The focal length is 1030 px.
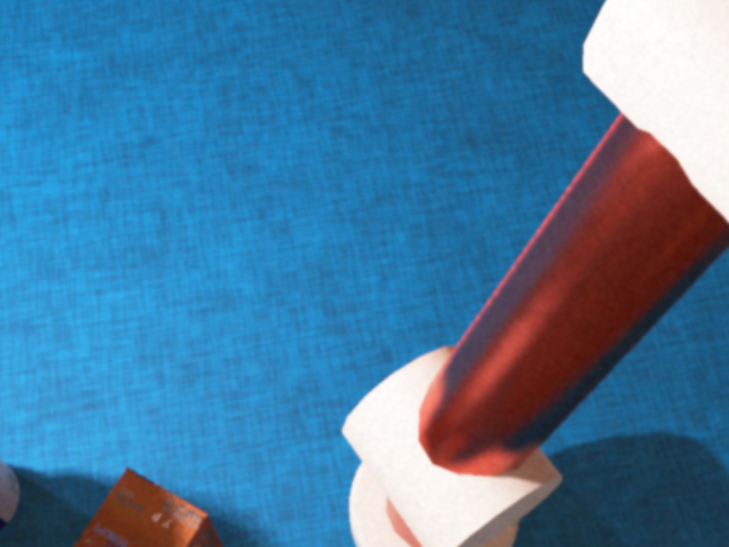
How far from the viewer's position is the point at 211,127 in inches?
36.32

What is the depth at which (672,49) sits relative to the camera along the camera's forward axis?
38.3 centimetres

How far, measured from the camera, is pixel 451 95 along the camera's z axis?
0.942 m

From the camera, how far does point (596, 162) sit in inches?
17.59
